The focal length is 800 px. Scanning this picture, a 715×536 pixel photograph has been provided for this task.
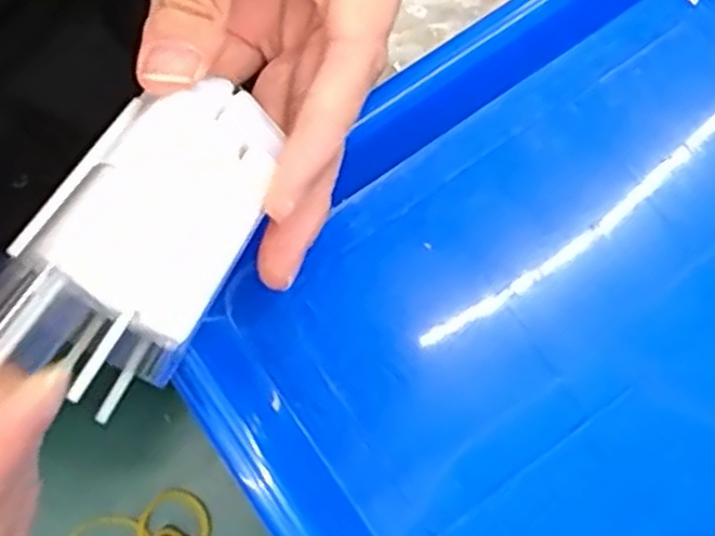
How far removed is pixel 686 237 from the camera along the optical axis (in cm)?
26.2

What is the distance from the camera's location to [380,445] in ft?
0.839

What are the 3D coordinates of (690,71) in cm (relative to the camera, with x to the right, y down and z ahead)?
(11.7, -6.8, 26.7)

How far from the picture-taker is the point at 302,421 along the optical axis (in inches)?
9.93

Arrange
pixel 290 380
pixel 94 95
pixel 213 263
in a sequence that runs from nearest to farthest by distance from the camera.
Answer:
pixel 213 263 → pixel 290 380 → pixel 94 95

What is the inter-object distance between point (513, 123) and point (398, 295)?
7.0 centimetres

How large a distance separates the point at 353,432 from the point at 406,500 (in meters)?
0.027

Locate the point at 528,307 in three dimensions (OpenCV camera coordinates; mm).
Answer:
(56, 13, 258)

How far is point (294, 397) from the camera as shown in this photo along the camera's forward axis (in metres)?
0.253

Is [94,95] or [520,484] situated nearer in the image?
[520,484]

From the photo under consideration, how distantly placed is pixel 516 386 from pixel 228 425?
9.1cm

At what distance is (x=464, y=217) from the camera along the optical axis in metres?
0.260

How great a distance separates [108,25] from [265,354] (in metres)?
0.144

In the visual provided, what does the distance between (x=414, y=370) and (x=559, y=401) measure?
48 millimetres

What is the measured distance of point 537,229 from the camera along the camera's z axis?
259 millimetres

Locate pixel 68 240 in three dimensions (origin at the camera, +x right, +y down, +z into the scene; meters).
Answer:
(-0.058, -0.006, 0.165)

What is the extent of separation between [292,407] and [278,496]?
0.030 m

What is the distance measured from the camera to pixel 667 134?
0.864 feet

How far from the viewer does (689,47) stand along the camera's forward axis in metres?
0.268

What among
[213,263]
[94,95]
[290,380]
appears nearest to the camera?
[213,263]

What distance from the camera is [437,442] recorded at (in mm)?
258

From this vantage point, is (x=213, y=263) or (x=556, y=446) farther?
(x=556, y=446)

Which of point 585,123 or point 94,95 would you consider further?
point 94,95
